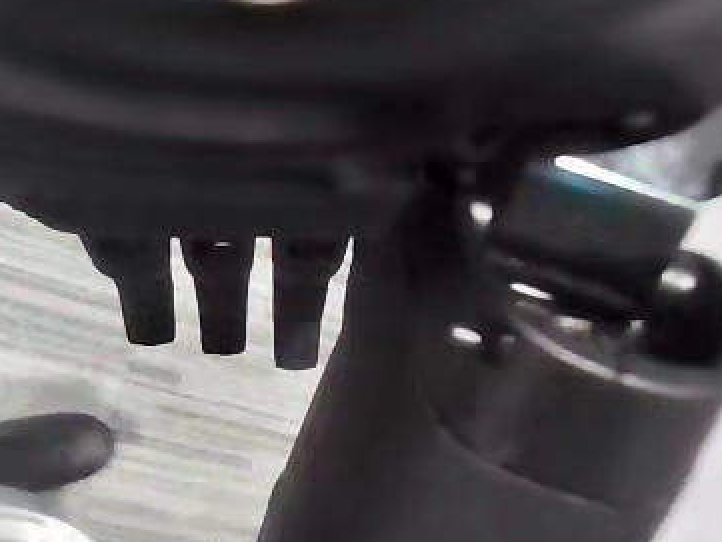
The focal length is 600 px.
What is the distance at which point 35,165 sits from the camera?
0.200 feet

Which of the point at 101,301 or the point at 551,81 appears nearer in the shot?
the point at 551,81

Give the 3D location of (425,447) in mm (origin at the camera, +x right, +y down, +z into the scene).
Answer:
(7, 19, 63)

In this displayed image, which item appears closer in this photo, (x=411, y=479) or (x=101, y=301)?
(x=411, y=479)

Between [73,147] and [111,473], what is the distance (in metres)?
0.622

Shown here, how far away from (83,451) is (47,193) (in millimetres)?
523

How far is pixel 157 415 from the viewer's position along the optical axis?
620 millimetres

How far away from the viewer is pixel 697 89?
0.186 ft

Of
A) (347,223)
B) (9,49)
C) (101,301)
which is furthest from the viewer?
(101,301)

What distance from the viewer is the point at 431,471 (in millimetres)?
63

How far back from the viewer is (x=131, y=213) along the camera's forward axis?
0.069 metres

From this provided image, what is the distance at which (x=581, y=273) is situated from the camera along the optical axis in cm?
6.3

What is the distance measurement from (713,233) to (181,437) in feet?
2.256

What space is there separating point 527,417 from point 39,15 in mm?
56

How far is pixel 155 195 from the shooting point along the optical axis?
66 millimetres

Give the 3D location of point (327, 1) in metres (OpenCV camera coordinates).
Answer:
(-0.003, -0.021, 0.051)

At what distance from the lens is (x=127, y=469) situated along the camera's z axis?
1.963ft

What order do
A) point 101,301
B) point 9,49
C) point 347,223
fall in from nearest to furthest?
point 9,49 → point 347,223 → point 101,301

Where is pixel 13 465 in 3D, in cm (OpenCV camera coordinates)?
(-29.4, 16.3, 46.6)

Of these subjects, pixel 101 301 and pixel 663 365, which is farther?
pixel 101 301

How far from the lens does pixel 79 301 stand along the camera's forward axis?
1.975ft

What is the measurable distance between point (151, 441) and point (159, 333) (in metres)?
0.510
